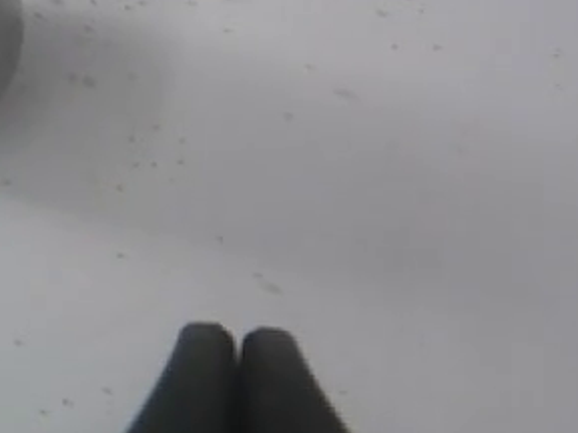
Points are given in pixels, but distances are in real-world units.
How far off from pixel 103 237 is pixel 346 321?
0.275 ft

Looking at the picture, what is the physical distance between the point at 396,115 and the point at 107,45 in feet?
0.349

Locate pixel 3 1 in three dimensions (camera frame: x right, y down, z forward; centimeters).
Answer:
(-8.5, -6.4, 28.9)

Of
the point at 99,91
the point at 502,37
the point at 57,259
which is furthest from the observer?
the point at 502,37

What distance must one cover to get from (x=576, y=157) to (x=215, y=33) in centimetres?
13.7

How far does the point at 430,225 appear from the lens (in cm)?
33.8

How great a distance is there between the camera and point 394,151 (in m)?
0.347

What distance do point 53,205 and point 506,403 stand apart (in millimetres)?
159

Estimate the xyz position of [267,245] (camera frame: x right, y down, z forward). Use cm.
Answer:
(-0.7, 1.0, 32.8)

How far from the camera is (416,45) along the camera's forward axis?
1.198 feet

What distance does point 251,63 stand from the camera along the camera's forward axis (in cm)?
35.4

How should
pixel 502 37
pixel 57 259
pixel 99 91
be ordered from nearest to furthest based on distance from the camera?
pixel 57 259 → pixel 99 91 → pixel 502 37

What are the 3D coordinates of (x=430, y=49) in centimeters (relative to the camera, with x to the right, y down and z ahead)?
(5.2, -6.2, 36.5)

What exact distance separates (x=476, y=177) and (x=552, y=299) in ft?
0.160

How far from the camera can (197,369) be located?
0.357 ft

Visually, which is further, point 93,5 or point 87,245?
point 93,5

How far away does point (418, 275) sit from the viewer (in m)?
0.330

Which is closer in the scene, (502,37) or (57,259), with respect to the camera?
(57,259)

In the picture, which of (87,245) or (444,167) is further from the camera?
(444,167)

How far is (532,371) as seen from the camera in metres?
0.322

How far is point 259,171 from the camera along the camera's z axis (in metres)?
0.338

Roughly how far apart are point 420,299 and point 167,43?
128mm

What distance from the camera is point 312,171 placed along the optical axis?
1.117ft
